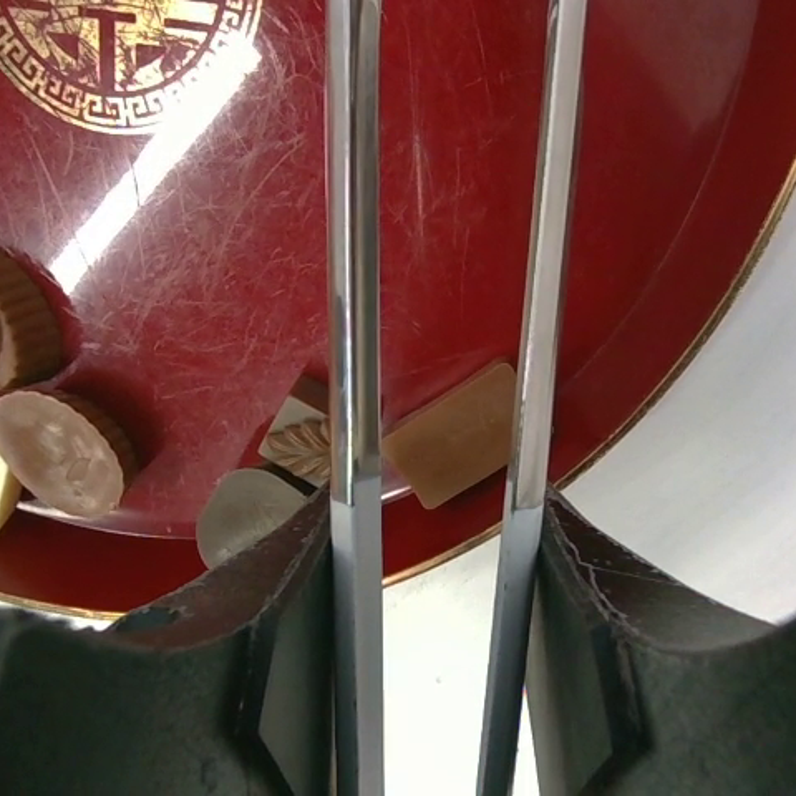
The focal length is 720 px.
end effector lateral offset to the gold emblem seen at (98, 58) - Left 0.077 m.
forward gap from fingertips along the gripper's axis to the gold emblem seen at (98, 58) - 0.080 m.
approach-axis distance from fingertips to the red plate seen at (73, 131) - 0.072 m.
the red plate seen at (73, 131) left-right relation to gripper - Left.
